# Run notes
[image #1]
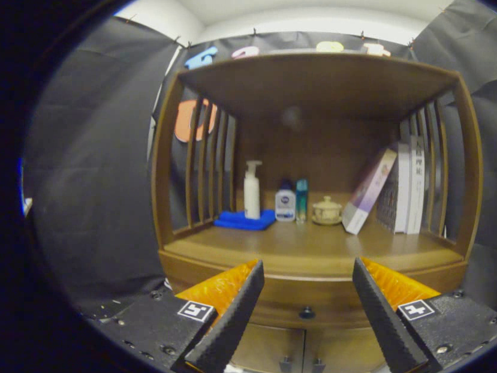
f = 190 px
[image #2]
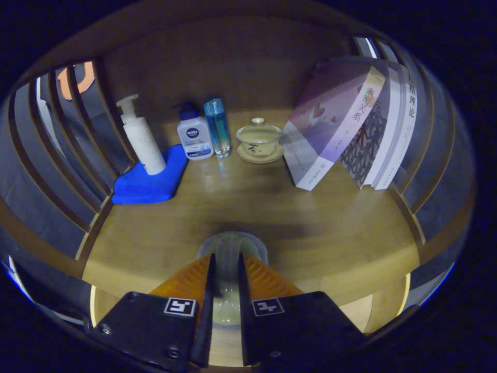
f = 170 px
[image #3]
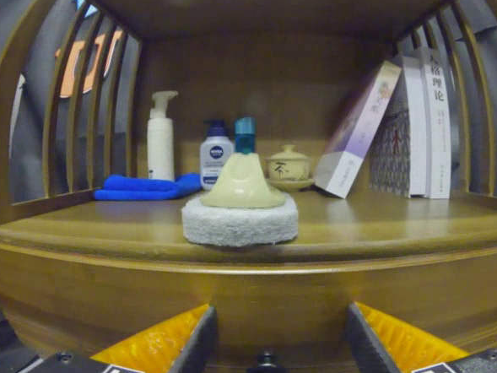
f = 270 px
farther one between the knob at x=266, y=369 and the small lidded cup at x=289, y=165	The small lidded cup
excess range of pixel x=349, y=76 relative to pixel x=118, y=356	37.8 cm
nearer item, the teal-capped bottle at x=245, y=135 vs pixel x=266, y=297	Pixel x=266, y=297
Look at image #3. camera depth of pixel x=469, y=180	26.5 cm
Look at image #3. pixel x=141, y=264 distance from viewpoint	14.3 cm
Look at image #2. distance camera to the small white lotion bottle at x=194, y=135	27.6 cm
